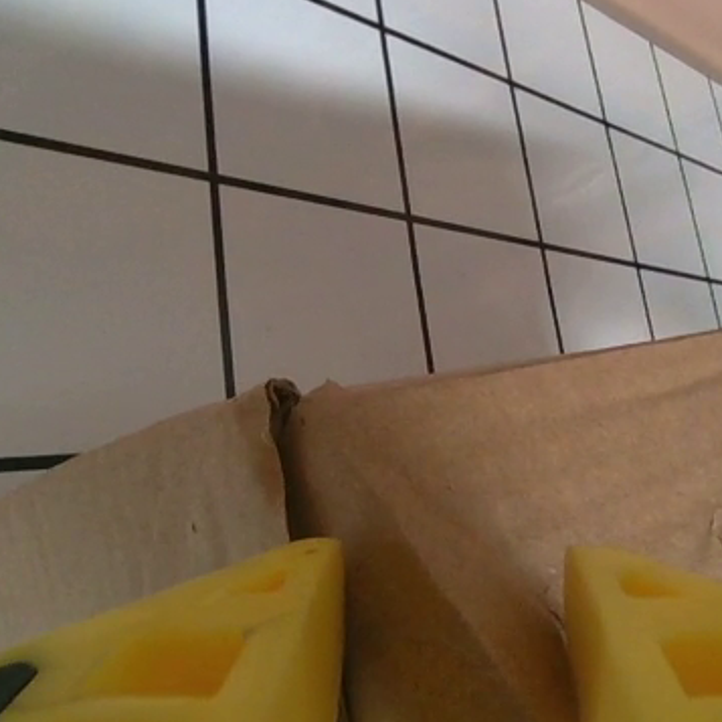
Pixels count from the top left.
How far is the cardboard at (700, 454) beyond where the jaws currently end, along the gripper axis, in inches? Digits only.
2.1
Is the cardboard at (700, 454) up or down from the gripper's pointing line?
down
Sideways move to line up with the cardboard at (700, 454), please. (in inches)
1.9 right
